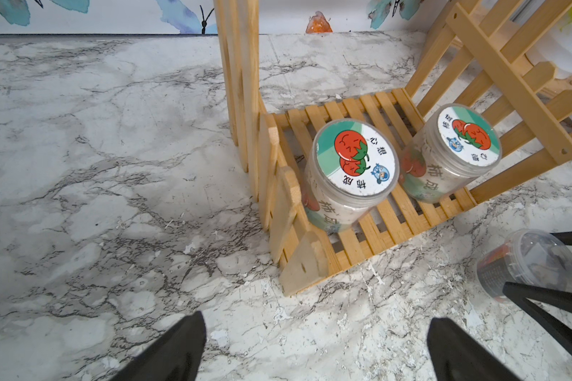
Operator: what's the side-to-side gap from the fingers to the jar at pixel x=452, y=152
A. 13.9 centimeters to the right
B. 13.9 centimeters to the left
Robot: A. 13.9 centimeters to the right
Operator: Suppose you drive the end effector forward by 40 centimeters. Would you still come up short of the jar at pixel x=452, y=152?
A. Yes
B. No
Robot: B. No
